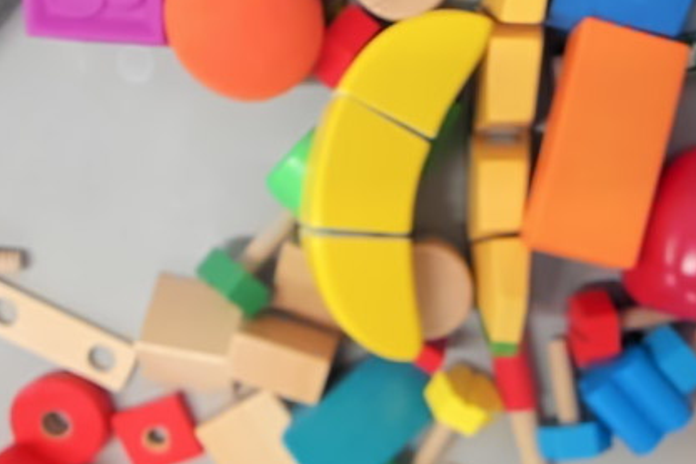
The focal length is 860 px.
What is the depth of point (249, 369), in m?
0.383
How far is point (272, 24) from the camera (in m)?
0.319
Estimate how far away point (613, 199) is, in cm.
33.5
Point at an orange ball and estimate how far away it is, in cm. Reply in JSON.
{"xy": [244, 27], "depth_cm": 31.7}
